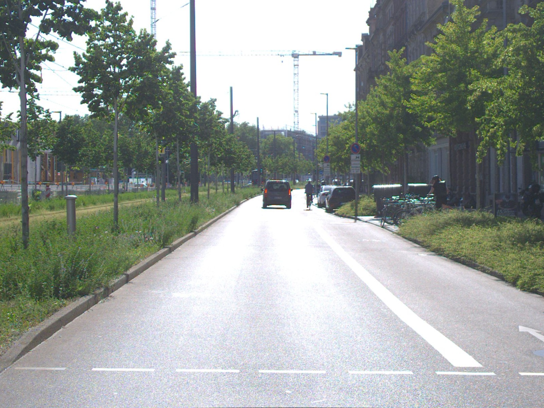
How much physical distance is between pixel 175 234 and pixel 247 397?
1778cm

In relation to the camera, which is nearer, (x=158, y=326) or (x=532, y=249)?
(x=158, y=326)

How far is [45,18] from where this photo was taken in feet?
54.3

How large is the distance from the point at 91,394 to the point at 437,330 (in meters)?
5.17

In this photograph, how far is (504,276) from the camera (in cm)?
2092

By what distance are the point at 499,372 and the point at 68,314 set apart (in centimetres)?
501

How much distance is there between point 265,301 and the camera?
1560 centimetres

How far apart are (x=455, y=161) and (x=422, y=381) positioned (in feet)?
218

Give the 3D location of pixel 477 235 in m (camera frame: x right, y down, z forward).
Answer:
(4.68, 0.70, 26.45)

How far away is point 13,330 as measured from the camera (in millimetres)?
11301

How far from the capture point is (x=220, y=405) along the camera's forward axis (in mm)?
8029

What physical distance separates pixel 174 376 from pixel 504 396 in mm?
2603

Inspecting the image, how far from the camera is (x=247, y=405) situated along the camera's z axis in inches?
325

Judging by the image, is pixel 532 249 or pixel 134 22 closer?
pixel 532 249

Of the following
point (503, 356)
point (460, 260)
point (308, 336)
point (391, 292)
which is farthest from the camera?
point (460, 260)

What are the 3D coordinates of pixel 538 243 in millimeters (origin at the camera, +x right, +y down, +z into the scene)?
(5285, 771, 23054)

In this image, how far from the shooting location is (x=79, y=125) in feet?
251

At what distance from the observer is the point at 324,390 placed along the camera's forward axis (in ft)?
28.8

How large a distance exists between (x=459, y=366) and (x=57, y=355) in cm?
356

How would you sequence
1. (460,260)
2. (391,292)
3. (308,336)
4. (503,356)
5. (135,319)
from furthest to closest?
(460,260) → (391,292) → (135,319) → (308,336) → (503,356)

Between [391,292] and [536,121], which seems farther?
[536,121]

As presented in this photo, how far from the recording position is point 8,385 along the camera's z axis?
877 centimetres

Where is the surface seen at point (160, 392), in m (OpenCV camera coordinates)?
(-0.83, 1.40, 8.69)
